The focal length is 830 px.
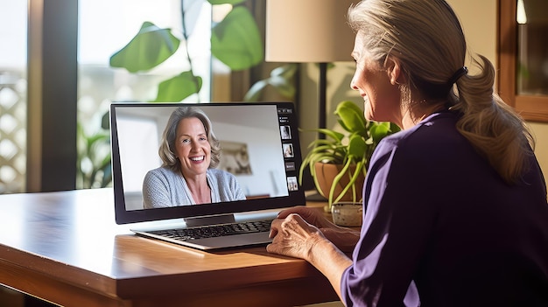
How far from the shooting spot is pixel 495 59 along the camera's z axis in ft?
8.75

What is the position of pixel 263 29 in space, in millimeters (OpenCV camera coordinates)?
(-50, -566, 3787)

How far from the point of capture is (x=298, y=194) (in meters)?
2.26

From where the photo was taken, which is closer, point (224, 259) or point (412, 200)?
point (412, 200)

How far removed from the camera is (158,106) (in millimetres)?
2074

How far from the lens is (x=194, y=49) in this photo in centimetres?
365

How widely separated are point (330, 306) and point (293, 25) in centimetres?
122

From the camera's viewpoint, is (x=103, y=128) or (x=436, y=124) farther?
(x=103, y=128)

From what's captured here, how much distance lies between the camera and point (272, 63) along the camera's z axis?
3832 millimetres

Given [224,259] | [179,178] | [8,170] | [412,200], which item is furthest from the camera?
[8,170]

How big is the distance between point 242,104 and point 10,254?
0.72 m

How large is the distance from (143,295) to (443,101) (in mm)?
708

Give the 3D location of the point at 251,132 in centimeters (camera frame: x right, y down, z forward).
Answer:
(-6, -6, 221)

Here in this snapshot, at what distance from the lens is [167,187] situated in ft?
6.72

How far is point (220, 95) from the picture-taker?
3.73 metres

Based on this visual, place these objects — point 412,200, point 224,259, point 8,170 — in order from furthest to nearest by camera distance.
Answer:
point 8,170 > point 224,259 > point 412,200

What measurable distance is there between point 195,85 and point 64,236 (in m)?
1.58

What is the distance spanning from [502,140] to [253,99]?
86.8 inches

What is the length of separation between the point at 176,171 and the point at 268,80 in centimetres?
171

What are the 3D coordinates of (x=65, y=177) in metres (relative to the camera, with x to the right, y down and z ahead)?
(-0.82, 0.09, 3.25)

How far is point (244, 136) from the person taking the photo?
2193mm

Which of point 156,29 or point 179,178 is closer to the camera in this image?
point 179,178

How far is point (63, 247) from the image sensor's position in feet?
6.04
